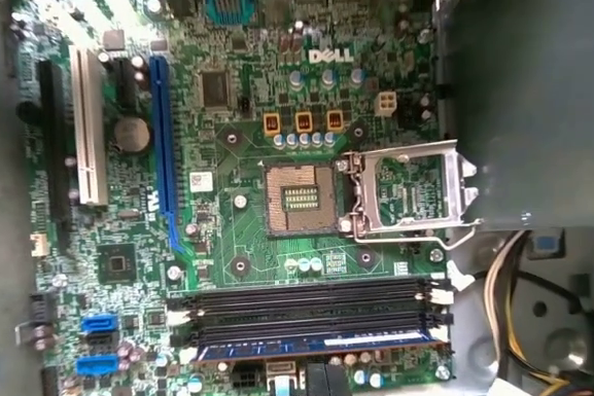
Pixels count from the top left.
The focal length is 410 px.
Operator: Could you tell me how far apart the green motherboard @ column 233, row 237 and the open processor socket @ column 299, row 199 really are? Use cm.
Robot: The estimated distance from the open processor socket to the green motherboard is 4.5 cm.
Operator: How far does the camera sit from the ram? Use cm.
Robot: The distance between the lens and the ram is 22.5 cm.
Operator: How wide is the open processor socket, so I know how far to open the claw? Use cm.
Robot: The span of the open processor socket from edge to edge is 4.0 cm.
